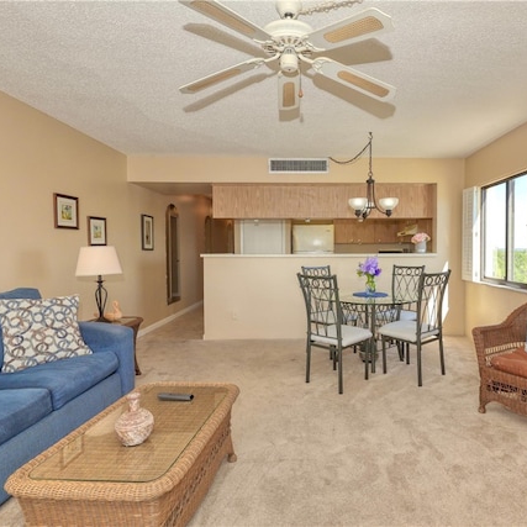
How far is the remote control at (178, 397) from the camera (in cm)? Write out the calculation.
Edges: (157, 396), (194, 397)
Physical size across the view ≈ 20.6 cm
Size in the image = √((194 − 157)² + (397 − 396)²) = 37 px
Focal length ≈ 380 px
Depth = focal length × physical size ÷ size in the image = 380 × 20.6 ÷ 37 = 211.6 cm
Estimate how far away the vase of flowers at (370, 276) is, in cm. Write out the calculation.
Edges: (370, 256), (370, 292)
Physical size across the view ≈ 38.3 cm
Size in the image = 292 − 256 = 36 px
Depth = focal length × physical size ÷ size in the image = 380 × 38.3 ÷ 36 = 404.3 cm
